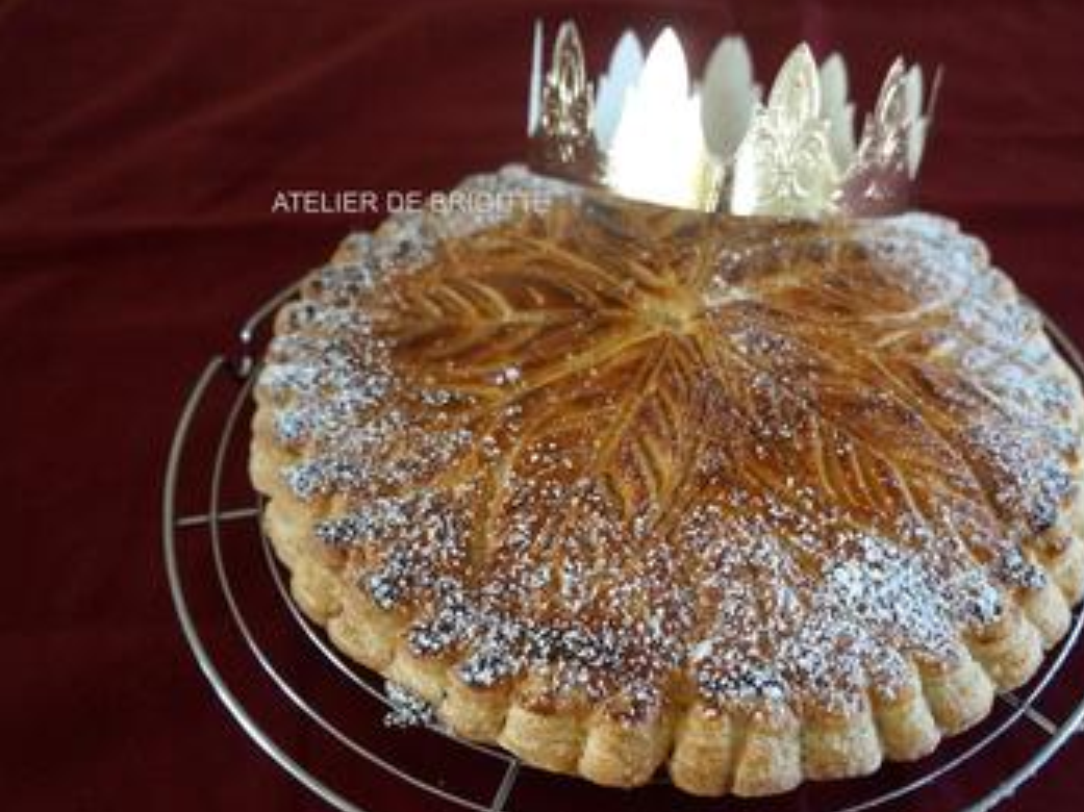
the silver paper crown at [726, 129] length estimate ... 13.6 cm
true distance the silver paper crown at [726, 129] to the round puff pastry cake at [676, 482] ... 12.6 cm
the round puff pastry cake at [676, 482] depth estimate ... 55.9 cm
